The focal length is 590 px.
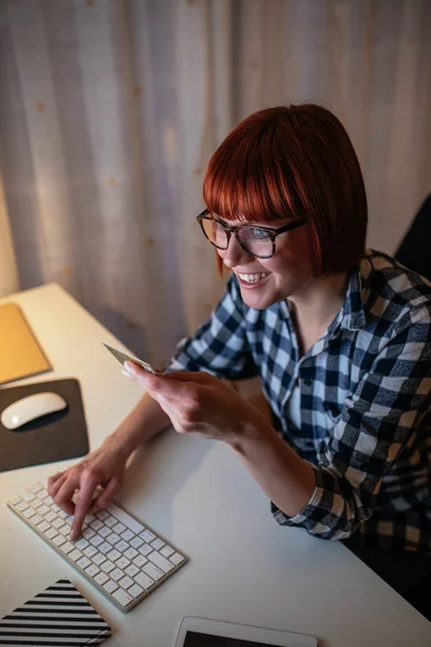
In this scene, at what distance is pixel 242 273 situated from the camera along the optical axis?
0.89 meters

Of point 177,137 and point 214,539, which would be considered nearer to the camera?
point 214,539

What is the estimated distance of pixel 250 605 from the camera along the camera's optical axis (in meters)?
0.69

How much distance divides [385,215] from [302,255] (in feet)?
4.34

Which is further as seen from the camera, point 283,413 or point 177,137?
point 177,137

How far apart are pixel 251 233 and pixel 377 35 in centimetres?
127

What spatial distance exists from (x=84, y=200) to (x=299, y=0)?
2.63ft

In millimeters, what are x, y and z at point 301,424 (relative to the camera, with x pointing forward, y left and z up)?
(1029, -149, -176)

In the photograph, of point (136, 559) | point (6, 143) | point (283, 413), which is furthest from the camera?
point (6, 143)

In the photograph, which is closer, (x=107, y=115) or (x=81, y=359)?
(x=81, y=359)

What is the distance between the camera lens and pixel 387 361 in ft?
2.77

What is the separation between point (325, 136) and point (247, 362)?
0.50 metres

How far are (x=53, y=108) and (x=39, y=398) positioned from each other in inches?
28.3

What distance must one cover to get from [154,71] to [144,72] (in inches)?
1.1

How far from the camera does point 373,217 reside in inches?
79.8

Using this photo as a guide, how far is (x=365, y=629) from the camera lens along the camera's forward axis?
2.19ft

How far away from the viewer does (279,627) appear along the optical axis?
669 millimetres

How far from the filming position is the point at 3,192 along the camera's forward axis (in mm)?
1383

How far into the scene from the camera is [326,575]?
2.41ft

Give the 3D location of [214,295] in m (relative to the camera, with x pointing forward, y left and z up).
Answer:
(1.81, 0.00, 0.09)

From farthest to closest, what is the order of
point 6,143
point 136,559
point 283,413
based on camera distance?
point 6,143 → point 283,413 → point 136,559

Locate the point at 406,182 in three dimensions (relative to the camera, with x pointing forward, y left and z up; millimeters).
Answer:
(2027, -657, 483)

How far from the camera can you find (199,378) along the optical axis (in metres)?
0.78
